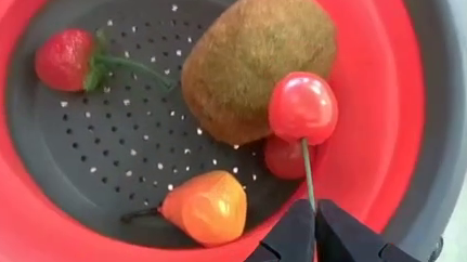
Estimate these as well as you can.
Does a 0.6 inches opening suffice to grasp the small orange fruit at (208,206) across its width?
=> nope
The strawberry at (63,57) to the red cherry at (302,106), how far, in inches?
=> I'd say 4.0 inches.
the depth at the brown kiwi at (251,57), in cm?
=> It's about 13.0 centimeters away.
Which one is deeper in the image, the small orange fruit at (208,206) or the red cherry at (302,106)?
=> Looks like the small orange fruit.
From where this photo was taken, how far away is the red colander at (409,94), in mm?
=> The red colander at (409,94) sits about 148 millimeters away.
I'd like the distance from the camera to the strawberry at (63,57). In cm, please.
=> Maybe 14.1 centimeters.
